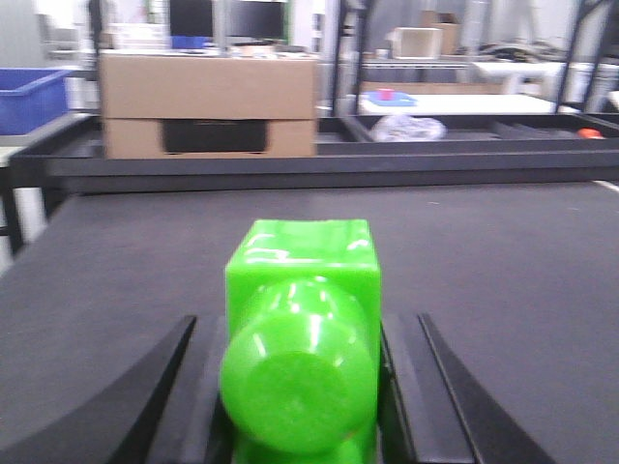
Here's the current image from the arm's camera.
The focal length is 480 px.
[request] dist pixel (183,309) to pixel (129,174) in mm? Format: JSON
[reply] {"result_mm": 462}
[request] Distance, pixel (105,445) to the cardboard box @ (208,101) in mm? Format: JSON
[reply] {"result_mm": 986}
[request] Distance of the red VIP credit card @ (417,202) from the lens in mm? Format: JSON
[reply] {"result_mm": null}
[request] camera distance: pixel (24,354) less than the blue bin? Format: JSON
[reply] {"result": true}
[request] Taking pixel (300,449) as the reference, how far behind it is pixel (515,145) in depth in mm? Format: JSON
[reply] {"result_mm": 1287}
